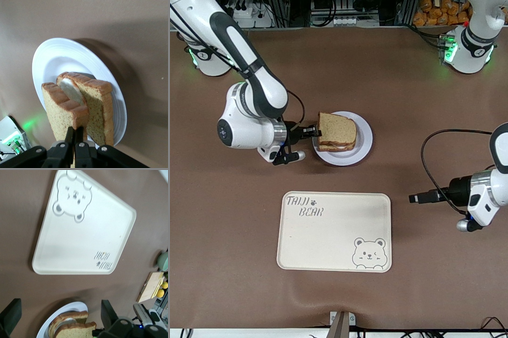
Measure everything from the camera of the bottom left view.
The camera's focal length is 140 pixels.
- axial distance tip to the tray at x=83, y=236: 0.25 m
